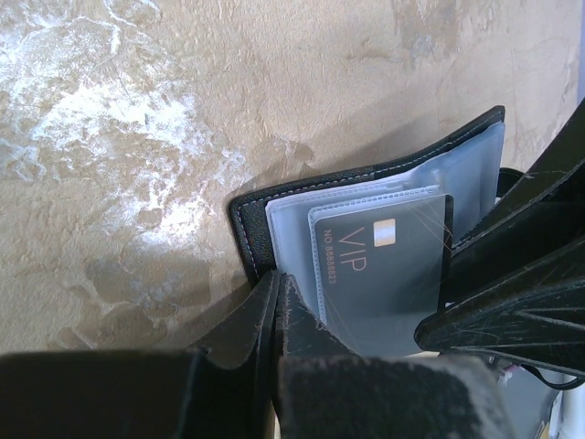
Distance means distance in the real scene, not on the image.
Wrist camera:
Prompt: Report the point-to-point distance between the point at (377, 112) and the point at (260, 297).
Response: 12.2 cm

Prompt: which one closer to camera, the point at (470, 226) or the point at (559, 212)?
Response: The point at (559, 212)

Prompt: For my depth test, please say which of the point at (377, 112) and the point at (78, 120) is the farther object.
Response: The point at (377, 112)

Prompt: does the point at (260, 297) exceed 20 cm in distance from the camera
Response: No

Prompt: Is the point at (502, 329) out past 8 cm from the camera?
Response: Yes

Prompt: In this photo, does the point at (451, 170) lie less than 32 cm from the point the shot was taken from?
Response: Yes

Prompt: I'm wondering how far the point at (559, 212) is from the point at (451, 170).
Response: 4.6 cm

